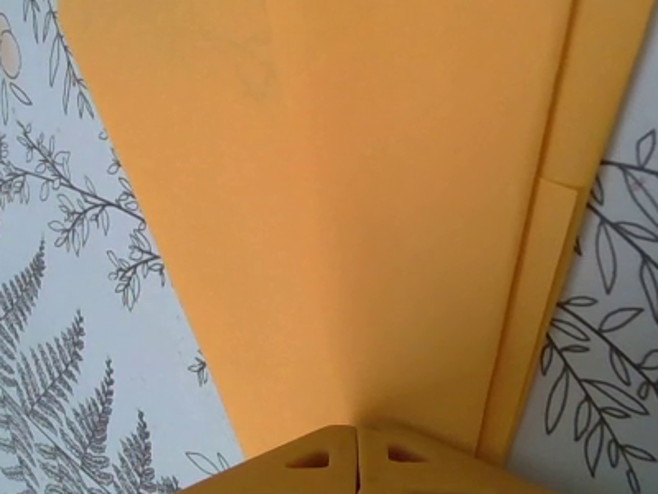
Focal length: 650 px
Question: how far away is the surface at (405, 89) from the camera in this shot
Give it in m. Return JSON.
Answer: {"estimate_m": 0.075}

Question: How far back from the lens is the surface at (421, 132) (m)? Return JSON.
Answer: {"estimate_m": 0.075}

Question: Tell me the distance from the camera to the surface at (17, 295). Give it in m. Return JSON.
Answer: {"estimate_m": 0.157}

